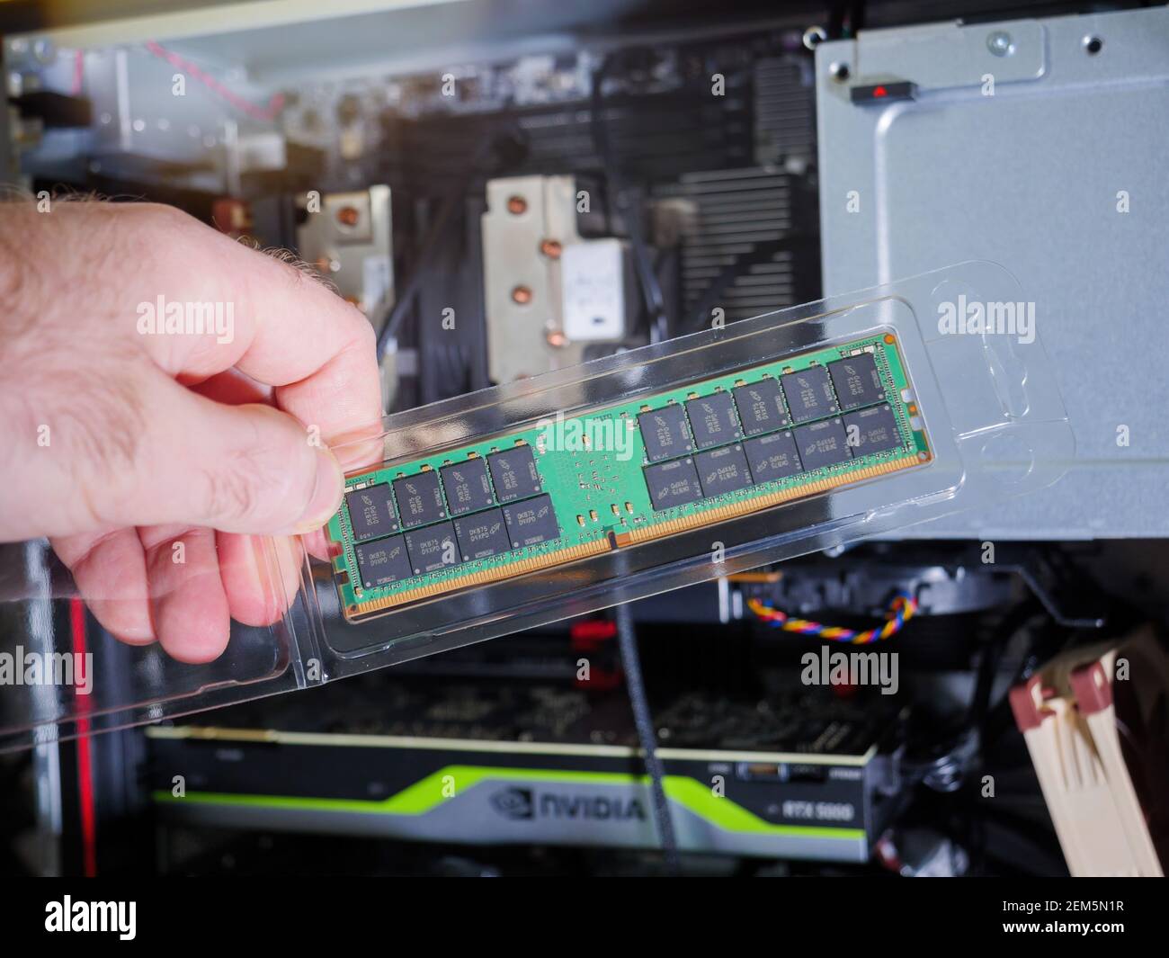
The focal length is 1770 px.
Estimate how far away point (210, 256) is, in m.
0.385
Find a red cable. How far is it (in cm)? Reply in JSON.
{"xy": [218, 85], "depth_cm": 55.4}
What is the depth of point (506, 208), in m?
0.502
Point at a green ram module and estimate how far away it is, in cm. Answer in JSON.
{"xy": [623, 474], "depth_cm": 42.9}
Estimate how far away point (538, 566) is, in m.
0.430
